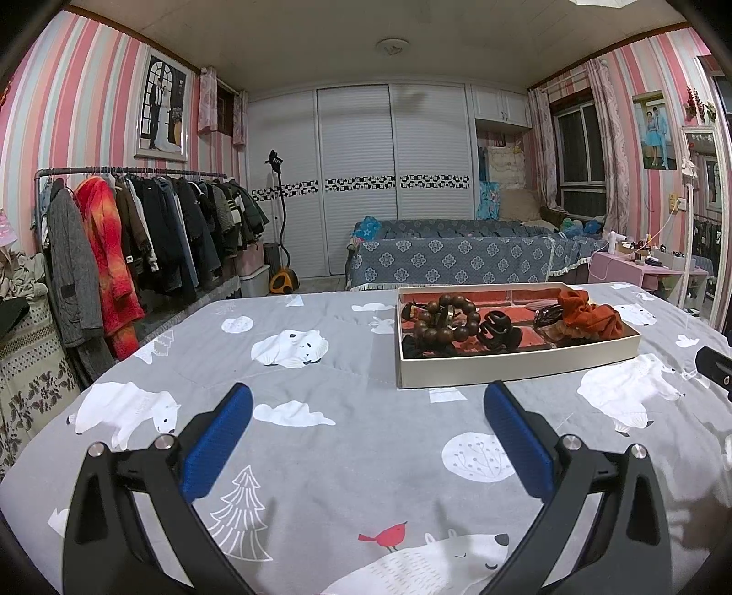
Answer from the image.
Depth-wise, pixel (579, 202) or pixel (332, 540): which comes first? Pixel (332, 540), I think.
the camera and pixel (405, 110) less than 6.9m apart? Answer yes or no. yes
Could you estimate how far pixel (225, 384) is from the camera, in m? Close to 0.29m.
In three-dimensional space, how far apart are pixel (332, 540) and pixel (225, 384), in m? The distance is about 0.22m.
depth check: pixel (264, 194) vs pixel (139, 190), which is farther Pixel (264, 194) is farther.
In this picture, how far from the camera is pixel (263, 228), in m? 2.47m from the camera.
